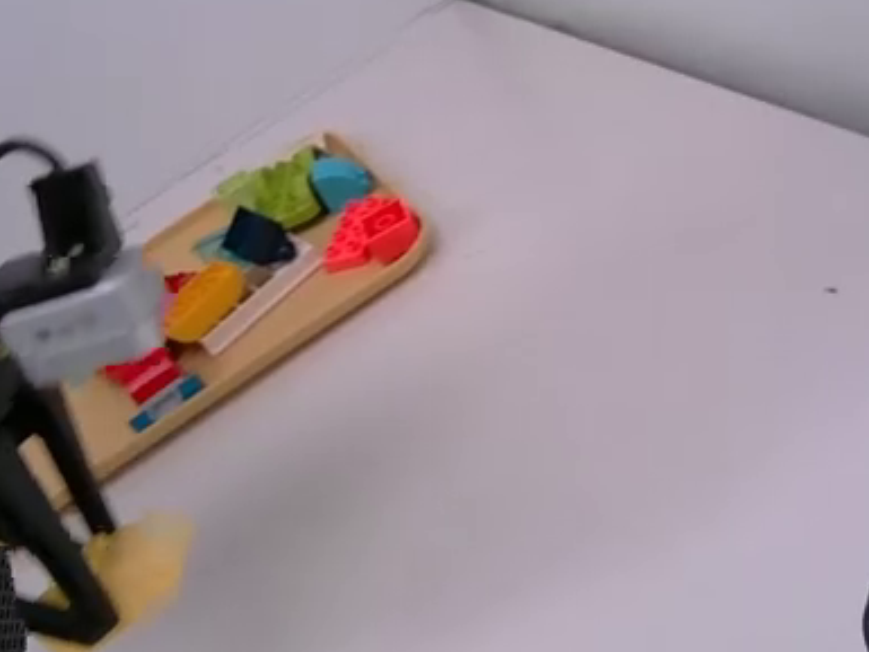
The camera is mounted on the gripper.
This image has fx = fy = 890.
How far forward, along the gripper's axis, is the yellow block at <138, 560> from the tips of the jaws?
0.165 m.
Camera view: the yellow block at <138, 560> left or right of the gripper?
Left.
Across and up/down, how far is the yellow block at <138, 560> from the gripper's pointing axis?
0.106 m left and 0.157 m down.
